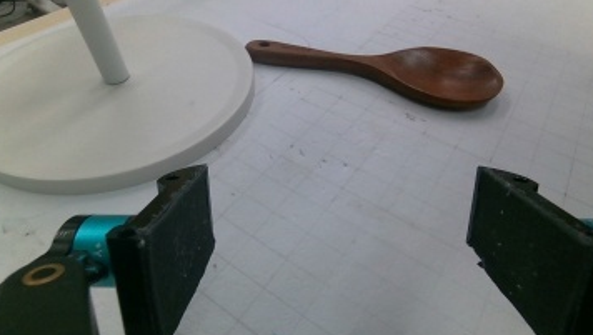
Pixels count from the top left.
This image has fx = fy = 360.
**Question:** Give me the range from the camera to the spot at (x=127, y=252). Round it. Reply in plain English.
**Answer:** The camera is separated from the spot at (x=127, y=252) by 7 cm.

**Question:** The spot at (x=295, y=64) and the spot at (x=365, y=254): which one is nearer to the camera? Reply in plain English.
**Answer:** The spot at (x=295, y=64) and the spot at (x=365, y=254) differ in depth, and the closer of them is the spot at (x=365, y=254).

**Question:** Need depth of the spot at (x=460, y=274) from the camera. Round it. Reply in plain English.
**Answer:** The camera sees the spot at (x=460, y=274) at a depth of 19 cm.

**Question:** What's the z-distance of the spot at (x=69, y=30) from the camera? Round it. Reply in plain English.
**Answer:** The camera is separated from the spot at (x=69, y=30) by 33 cm.

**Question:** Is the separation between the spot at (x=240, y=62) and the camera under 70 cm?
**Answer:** yes

